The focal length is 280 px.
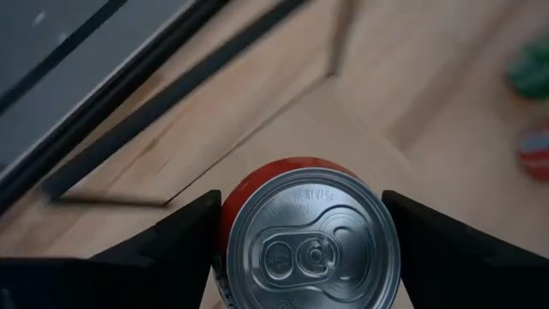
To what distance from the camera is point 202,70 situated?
0.432 feet

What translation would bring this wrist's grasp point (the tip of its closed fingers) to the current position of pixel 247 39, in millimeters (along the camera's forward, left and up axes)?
(23, 24, 75)

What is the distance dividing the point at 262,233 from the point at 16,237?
36.0 centimetres

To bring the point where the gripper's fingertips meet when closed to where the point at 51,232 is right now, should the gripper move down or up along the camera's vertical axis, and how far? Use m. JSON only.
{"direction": "down", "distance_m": 0.063}

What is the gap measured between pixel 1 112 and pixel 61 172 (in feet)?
1.053

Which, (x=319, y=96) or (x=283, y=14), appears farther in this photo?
(x=319, y=96)

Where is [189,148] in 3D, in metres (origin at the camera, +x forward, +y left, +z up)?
(0.311, 0.098, 0.009)

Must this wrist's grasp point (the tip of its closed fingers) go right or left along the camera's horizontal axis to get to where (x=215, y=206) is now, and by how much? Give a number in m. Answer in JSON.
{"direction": "left", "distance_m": 0.031}

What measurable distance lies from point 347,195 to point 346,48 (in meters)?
0.279

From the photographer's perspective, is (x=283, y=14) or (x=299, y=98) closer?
(x=283, y=14)

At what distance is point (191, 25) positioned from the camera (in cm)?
32.3

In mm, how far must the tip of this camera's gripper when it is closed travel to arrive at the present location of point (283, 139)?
156

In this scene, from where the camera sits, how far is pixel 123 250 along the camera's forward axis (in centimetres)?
6.1

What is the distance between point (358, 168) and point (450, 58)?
0.184 meters

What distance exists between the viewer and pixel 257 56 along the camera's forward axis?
32.7cm

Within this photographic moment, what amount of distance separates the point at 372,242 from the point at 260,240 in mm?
35

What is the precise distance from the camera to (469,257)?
6.1 cm

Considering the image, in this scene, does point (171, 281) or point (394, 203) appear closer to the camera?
point (171, 281)

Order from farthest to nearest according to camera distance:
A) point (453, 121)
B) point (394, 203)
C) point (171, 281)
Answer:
point (453, 121) → point (394, 203) → point (171, 281)

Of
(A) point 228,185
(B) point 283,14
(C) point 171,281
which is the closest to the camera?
(C) point 171,281

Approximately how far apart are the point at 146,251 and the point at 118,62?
12.67 inches

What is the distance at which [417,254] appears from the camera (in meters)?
0.080

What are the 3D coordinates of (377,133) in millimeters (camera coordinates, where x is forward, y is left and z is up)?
(259, -94, 22)

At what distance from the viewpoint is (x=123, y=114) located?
31.9 cm

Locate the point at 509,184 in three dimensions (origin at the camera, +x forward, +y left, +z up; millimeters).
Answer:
(286, -243, -29)

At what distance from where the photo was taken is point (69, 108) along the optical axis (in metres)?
0.307

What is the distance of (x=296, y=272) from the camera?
8.2 centimetres
